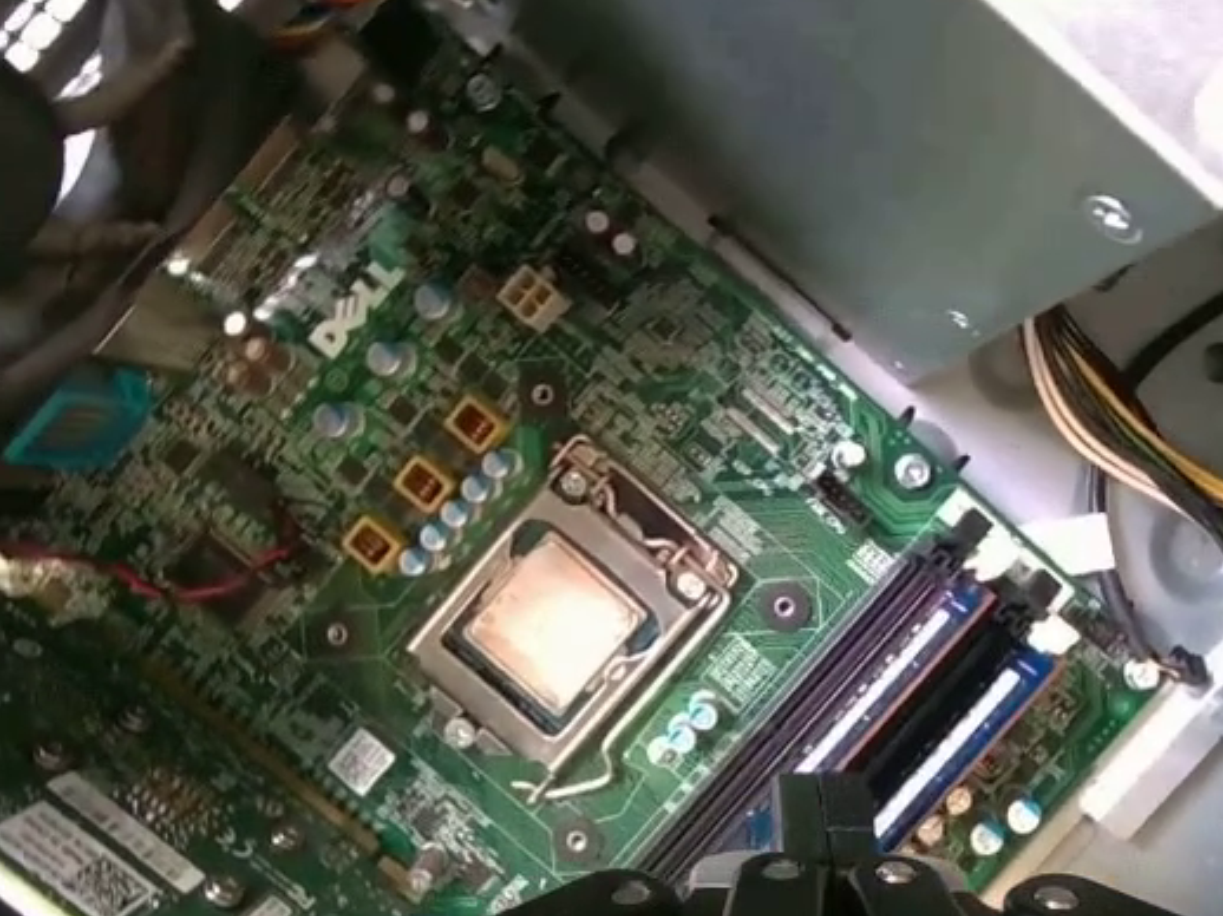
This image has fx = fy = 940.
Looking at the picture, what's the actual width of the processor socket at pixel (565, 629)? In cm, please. 7 cm
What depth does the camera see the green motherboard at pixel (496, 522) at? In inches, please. 8 in
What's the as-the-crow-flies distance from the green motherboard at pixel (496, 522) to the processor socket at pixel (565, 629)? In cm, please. 3 cm
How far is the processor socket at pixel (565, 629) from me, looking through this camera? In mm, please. 214 mm
